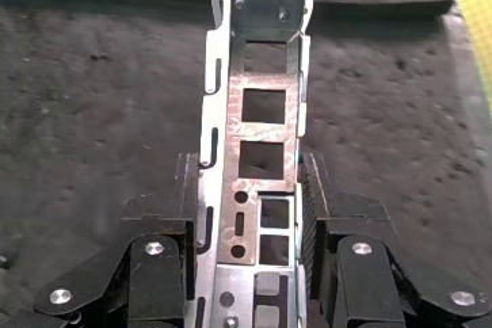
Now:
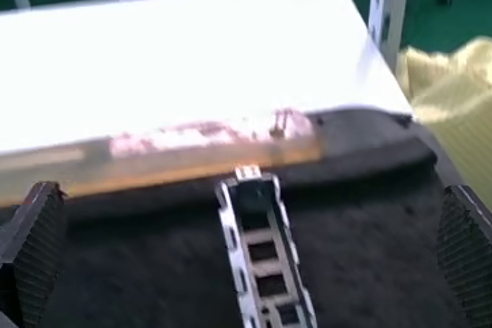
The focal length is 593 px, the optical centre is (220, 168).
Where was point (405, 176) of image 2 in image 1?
[406, 19]
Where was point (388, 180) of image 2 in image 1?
[383, 19]
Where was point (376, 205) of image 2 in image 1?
[361, 46]
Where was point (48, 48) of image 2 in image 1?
out of view
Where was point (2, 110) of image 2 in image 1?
out of view
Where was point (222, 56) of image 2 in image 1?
out of view
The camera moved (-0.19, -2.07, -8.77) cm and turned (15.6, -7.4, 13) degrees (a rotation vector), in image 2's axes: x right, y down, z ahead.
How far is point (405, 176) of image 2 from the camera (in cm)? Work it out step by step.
Match in image 1: (406, 19)
Lens distortion: small
Without the rotation = (406, 19) rotated by (-15.6, 7.4, -13) degrees = (463, 133)
Parallax in x = 463 - 405 = 58 px
Pixels from centre = 463 - 220 = 243 px
Depth = (focal length · move right - pixels from centre · move ahead) / parallax = (593 · (-0.19) - 243 · (-8.77)) / 58 = (-112.67 - (-2131.11)) / 58 = 2018.44 / 58 = 34.8 cm
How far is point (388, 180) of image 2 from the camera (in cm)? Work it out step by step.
Match in image 1: (383, 19)
Lens distortion: small
Without the rotation = (383, 19) rotated by (-15.6, 7.4, -13) degrees = (440, 138)
Parallax in x = 440 - 388 = 52 px
Pixels from centre = 440 - 220 = 220 px
Depth = (focal length · move right - pixels from centre · move ahead) / parallax = (593 · (-0.19) - 220 · (-8.77)) / 52 = (-112.67 - (-1929.4)) / 52 = 1816.73 / 52 = 34.9 cm
